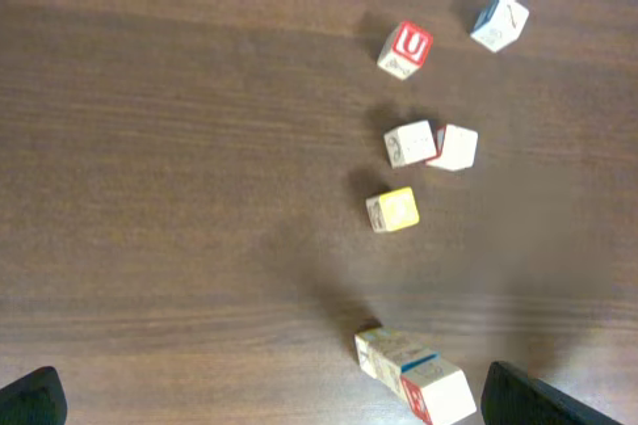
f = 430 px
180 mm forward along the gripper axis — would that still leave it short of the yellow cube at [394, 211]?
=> yes
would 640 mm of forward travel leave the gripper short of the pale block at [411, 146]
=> no
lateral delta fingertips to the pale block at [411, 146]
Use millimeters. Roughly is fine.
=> 114 mm to the right.
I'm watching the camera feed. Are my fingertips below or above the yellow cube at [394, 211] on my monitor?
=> In the shot, the fingertips are below the yellow cube at [394, 211].
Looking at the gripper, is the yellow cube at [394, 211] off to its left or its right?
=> Right, as far as I can tell.
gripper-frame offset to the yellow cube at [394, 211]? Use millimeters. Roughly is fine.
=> Go 98 mm to the right, 66 mm down and 259 mm forward.
